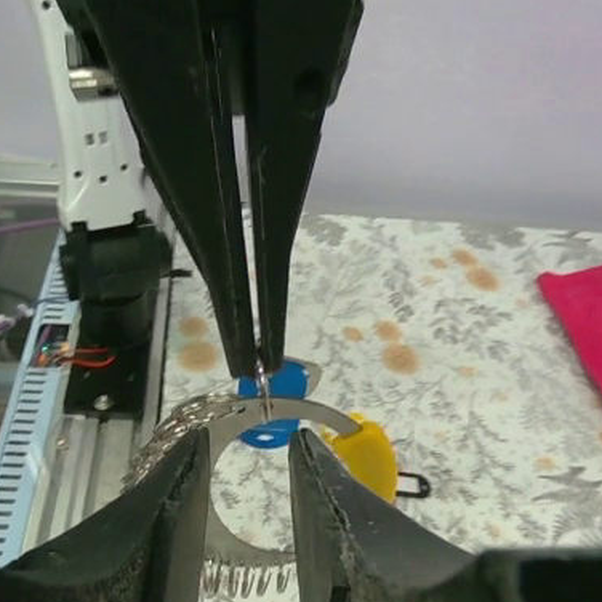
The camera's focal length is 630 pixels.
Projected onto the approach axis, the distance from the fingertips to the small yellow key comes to 2.7 cm.
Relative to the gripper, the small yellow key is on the right.
